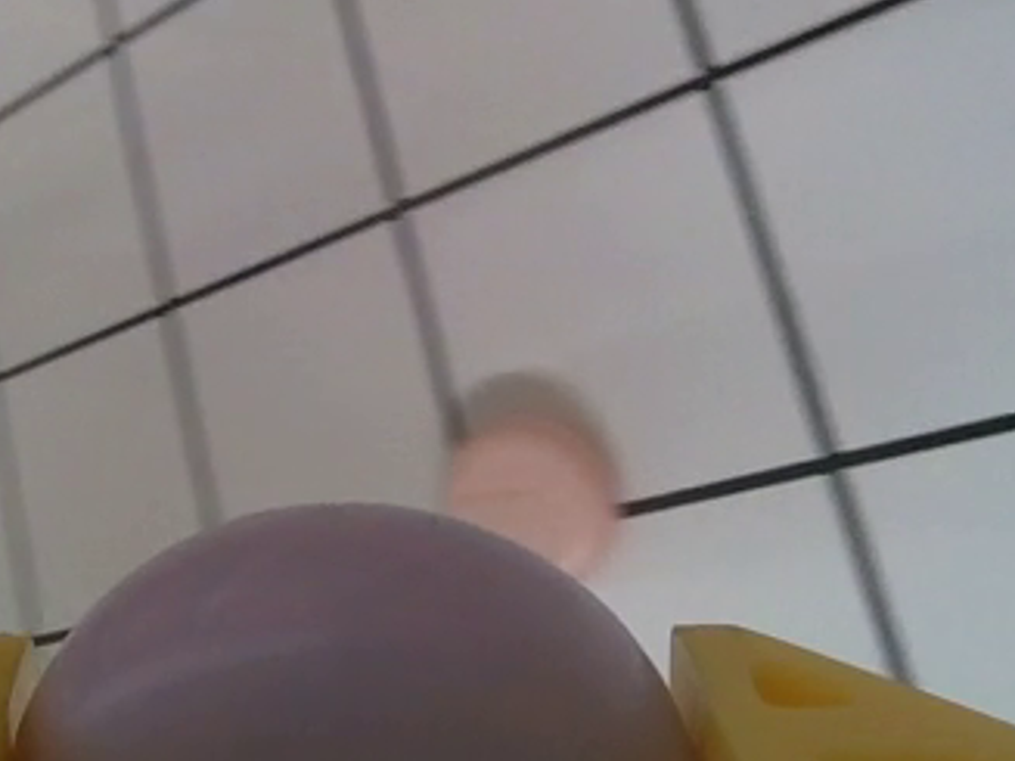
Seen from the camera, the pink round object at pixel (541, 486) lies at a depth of 31.6 cm.
